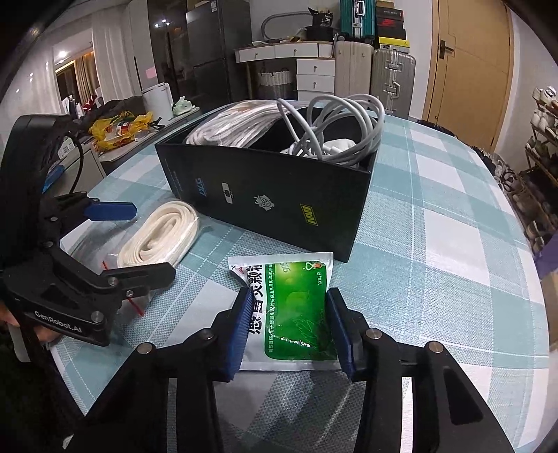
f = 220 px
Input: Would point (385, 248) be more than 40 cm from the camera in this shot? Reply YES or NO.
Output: NO
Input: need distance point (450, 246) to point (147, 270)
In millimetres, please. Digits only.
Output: 243
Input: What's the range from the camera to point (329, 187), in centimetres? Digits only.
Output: 11.3
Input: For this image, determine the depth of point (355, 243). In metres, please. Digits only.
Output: 0.163
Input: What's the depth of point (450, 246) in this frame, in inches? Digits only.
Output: 6.2
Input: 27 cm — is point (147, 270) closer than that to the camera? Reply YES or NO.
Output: YES
